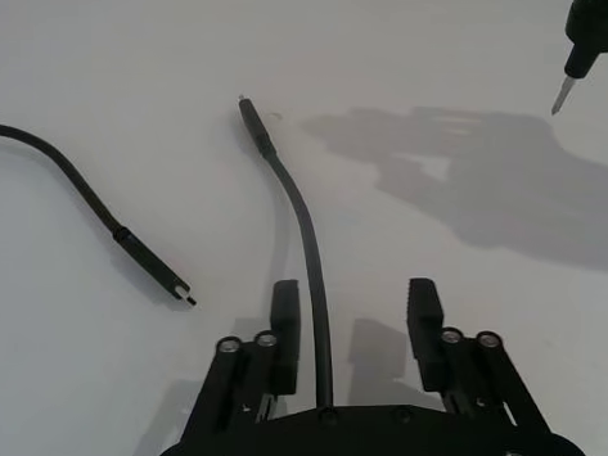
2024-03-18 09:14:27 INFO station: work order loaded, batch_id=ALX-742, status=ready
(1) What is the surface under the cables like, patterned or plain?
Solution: Plain and smooth, no pattern
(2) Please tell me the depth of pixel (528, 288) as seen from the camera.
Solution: 18.8 cm.
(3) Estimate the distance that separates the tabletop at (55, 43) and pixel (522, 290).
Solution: 25.6 cm.
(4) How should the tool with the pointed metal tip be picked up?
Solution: By its dark handle, not the tip
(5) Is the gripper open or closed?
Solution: The gripper is open, with a gap between its two fingers.
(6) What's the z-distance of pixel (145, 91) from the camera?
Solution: 25.4 cm.
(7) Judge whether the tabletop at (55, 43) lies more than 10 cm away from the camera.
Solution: Yes.
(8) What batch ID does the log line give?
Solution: ALX-742
